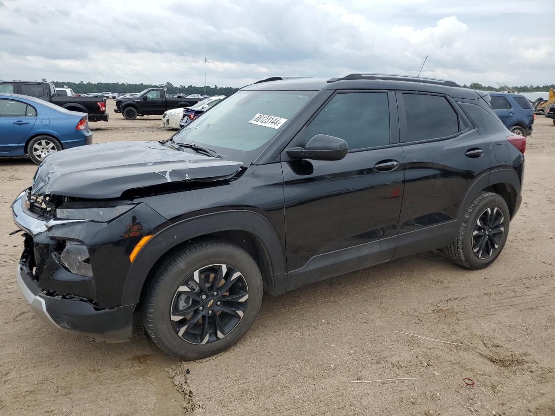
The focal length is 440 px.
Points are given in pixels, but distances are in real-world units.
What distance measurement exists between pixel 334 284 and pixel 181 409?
80.7 inches

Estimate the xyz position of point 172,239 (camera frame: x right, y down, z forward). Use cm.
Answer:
(-63, 19, 265)

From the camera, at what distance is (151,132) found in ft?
55.5

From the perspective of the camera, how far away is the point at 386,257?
3740 mm

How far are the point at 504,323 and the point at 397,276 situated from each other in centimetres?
111

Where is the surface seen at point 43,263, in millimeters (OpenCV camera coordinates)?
(-1377, 325, 2594)

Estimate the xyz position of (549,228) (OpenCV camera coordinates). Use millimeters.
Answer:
(3693, 280, 6004)

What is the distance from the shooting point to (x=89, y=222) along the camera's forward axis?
2.48 metres

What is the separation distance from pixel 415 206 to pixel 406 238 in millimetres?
292

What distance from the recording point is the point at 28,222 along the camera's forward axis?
2.82 meters

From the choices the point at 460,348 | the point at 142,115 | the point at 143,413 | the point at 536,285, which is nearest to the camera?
the point at 143,413

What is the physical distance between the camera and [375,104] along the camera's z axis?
3.65m

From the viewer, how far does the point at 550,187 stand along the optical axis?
28.5ft

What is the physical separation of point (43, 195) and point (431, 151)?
9.92 ft

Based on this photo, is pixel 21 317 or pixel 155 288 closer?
pixel 155 288

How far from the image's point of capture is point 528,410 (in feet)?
8.47

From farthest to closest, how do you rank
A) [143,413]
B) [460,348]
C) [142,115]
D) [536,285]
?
[142,115] → [536,285] → [460,348] → [143,413]

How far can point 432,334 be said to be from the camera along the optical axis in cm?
336

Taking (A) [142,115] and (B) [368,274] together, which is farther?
(A) [142,115]

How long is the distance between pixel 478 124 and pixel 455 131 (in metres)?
0.37

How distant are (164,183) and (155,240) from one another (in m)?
0.34

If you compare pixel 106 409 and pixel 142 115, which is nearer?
pixel 106 409

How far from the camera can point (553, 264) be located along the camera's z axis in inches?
188
